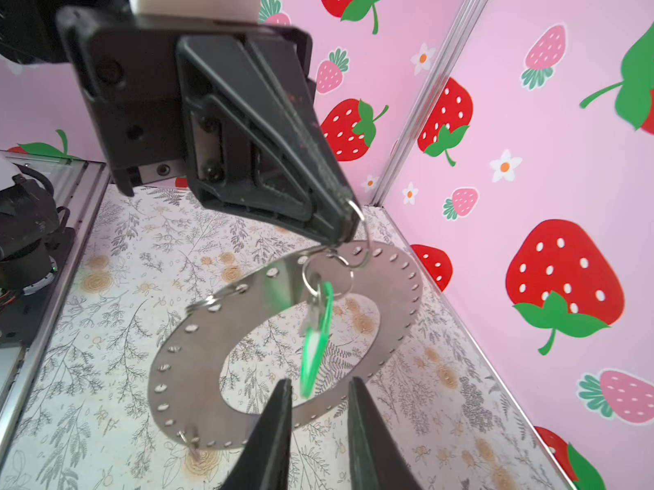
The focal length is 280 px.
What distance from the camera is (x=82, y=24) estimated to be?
3.13 inches

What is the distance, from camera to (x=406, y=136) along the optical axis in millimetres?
785

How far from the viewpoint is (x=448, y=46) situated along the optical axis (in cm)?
66.1

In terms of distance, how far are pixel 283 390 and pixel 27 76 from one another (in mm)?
730

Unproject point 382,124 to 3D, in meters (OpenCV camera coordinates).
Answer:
(0.152, -0.314, 0.760)

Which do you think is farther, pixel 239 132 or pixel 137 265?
pixel 137 265

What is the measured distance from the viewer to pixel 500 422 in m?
0.488

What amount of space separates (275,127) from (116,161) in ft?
0.234

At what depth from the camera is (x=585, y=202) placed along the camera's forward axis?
1.525ft

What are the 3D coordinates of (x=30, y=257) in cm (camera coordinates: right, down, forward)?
(-39.0, 1.6, 35.0)

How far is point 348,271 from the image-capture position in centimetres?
11.2

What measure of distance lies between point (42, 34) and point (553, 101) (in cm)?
68.1

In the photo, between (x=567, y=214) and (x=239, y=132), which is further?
(x=567, y=214)

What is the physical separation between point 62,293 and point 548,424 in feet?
2.694

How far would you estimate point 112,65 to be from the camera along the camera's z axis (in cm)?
8.5

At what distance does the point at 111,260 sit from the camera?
0.452 m

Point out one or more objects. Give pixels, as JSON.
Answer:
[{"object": "keyring", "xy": [317, 297]}, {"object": "green key", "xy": [316, 339]}]

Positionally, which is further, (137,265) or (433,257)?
(433,257)
